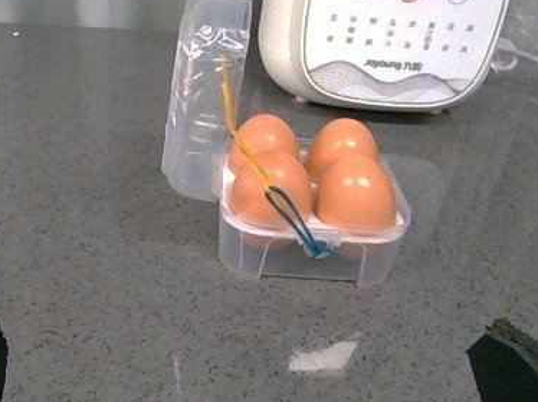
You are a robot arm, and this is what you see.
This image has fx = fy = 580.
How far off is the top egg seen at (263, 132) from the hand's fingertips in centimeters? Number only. 23
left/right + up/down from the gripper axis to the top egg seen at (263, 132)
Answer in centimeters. right: 3; down: 5
